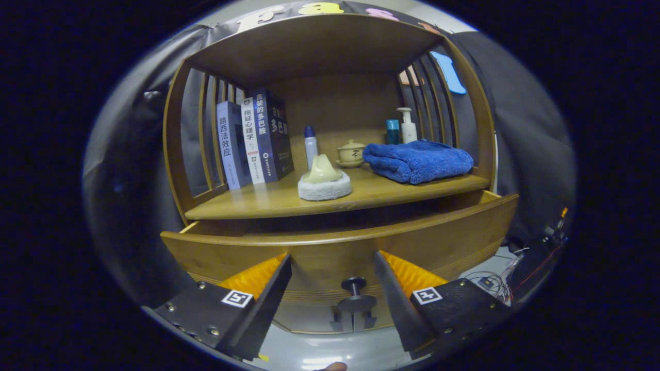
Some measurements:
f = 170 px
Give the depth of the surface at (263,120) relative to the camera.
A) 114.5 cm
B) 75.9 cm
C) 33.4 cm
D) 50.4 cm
C
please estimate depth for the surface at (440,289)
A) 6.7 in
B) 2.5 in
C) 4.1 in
B
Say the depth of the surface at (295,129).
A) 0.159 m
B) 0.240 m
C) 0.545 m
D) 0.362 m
C
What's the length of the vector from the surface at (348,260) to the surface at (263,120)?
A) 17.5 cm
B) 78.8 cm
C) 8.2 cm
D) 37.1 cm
D
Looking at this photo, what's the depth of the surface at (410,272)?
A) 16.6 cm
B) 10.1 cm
B
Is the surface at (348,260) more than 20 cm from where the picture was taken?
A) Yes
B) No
B
